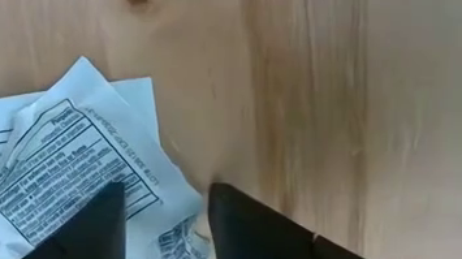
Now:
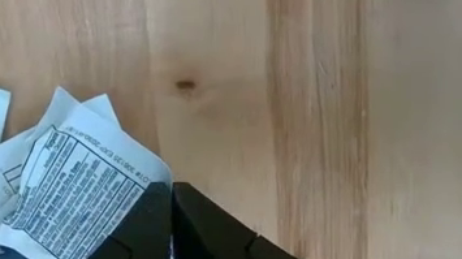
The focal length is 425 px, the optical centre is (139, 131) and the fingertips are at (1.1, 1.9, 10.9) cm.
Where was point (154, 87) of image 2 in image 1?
[99, 4]
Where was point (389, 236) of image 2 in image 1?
[393, 180]
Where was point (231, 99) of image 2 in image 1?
[196, 15]
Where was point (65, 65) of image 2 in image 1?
out of view
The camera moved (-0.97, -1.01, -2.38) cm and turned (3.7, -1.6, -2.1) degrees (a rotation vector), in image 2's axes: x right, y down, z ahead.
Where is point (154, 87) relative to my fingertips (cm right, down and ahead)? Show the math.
In image 1: (99, 4)
Lens distortion: small
With the camera's turn undone = (99, 4) rotated by (-3.7, 1.6, 2.1) degrees = (116, 32)
Shift in y = 32 - 87 = -55 px
Pixels from centre = 32 - 131 = -99 px
Depth = (focal length × move down - pixels from centre × move ahead) / shift = (425 × (-1.01) - (-99) × (-2.38)) / (-55) = (-429.25 - 235.62) / (-55) = -664.87 / (-55) = 12.1 cm
Right of the camera = (x - centre x) × depth / focal length = (154 - 139) × 12.1 / 425 = 0.4 cm
Down from the camera = (y - centre y) × depth / focal length = (87 - 131) × 12.1 / 425 = -1.3 cm
Offset = (right, down, depth) - fingertips = (0.4, -1.3, 12.1) - (1.1, 1.9, 10.9) = (-0.7, -3.2, 1.2) cm
Between the fingers? no
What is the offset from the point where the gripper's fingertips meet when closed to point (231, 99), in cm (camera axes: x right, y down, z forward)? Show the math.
In image 1: (196, 15)
Lens distortion: small
With the camera's turn undone = (196, 15) rotated by (-3.7, 1.6, 2.1) degrees = (211, 46)
Shift in y = 46 - 99 = -53 px
Pixels from centre = 46 - 131 = -85 px
Depth = (focal length × move down - pixels from centre × move ahead) / shift = (425 × (-1.01) - (-85) × (-2.38)) / (-53) = (-429.25 - 202.3) / (-53) = -631.55 / (-53) = 11.9 cm
Right of the camera = (x - centre x) × depth / focal length = (231 - 139) × 11.9 / 425 = 2.6 cm
Down from the camera = (y - centre y) × depth / focal length = (99 - 131) × 11.9 / 425 = -0.9 cm
Offset = (right, down, depth) - fingertips = (2.6, -0.9, 11.9) - (1.1, 1.9, 10.9) = (1.5, -2.8, 1.0) cm
Between the fingers? no
